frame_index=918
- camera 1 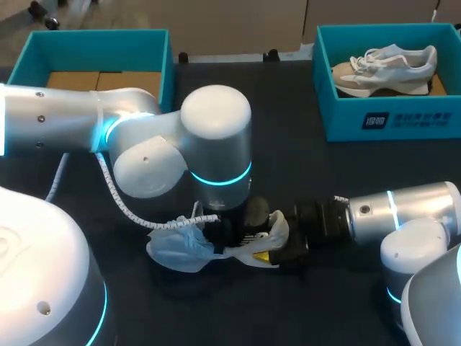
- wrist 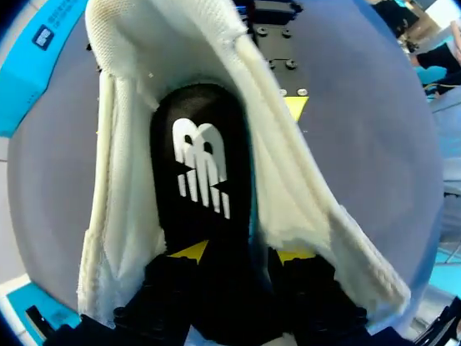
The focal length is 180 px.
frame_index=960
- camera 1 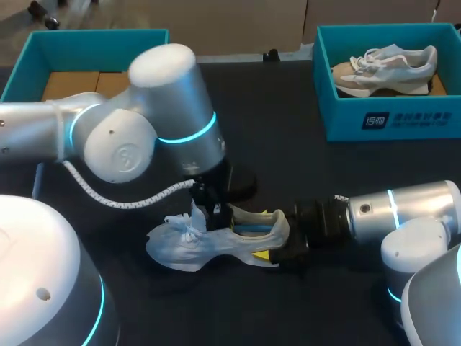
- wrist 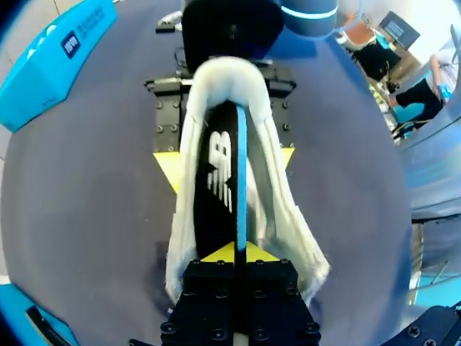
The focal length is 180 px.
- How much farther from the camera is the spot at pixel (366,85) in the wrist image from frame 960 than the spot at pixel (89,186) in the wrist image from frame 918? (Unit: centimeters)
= 13.2
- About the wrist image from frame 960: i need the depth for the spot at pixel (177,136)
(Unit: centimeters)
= 12.8
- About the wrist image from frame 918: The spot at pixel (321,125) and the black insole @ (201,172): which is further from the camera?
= spot at pixel (321,125)
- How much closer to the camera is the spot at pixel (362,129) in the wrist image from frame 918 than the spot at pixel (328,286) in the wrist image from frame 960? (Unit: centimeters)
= 3.1
